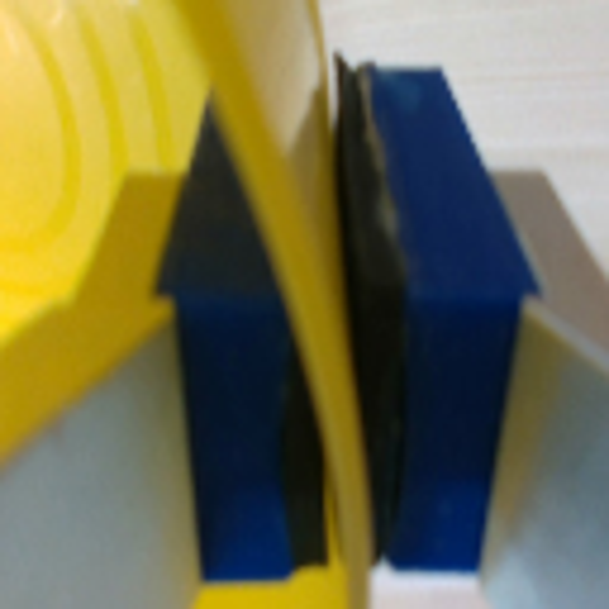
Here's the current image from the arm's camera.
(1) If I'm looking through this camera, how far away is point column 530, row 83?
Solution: 18.0 cm.
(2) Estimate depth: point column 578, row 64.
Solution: 17.7 cm.
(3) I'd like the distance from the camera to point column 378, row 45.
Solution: 17.3 cm.
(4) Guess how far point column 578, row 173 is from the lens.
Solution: 19.4 cm.
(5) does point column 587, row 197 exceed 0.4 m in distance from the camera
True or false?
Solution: False.
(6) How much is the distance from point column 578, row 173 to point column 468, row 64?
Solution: 4.9 cm.
